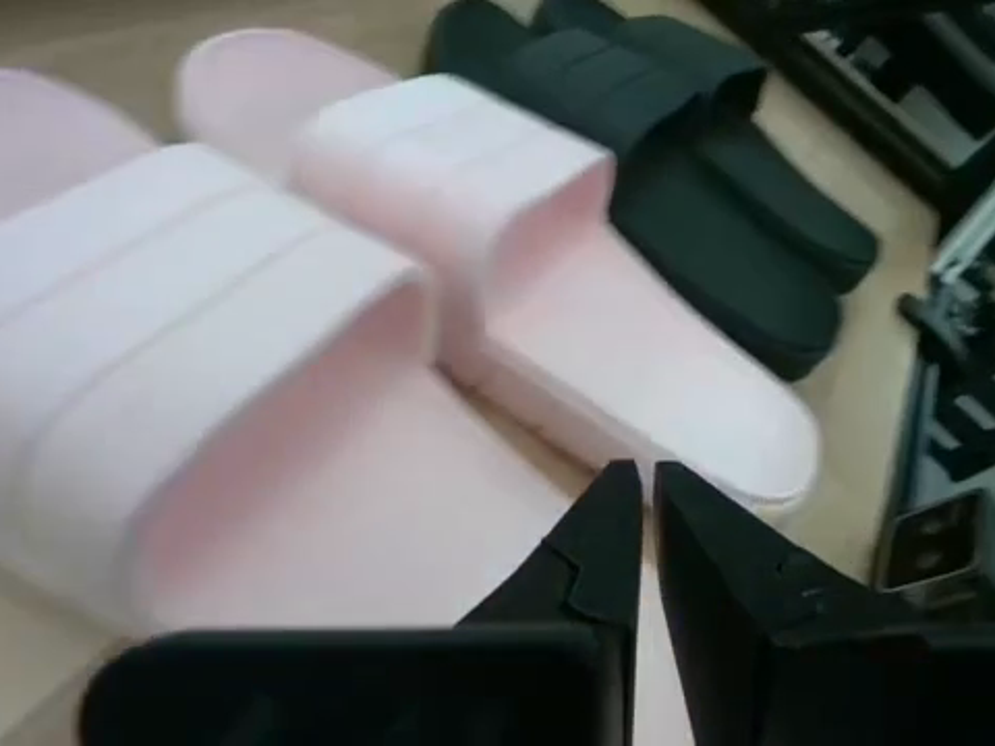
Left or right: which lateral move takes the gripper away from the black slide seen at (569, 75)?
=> right
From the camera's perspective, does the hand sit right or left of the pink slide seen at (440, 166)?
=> right
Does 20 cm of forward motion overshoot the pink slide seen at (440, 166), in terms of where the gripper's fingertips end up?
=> yes
